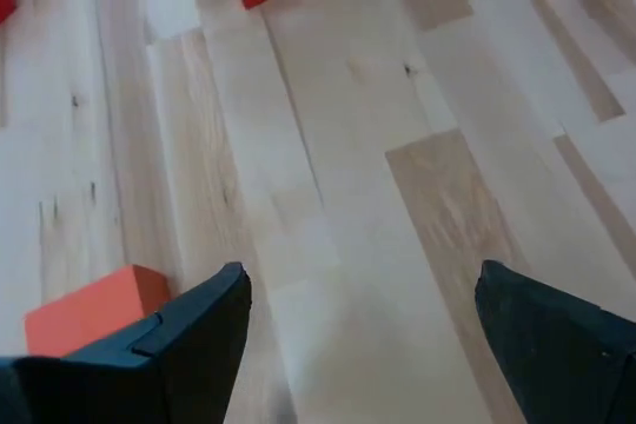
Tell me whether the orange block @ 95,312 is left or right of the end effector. left
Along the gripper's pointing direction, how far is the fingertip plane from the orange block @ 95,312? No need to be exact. approx. 2in
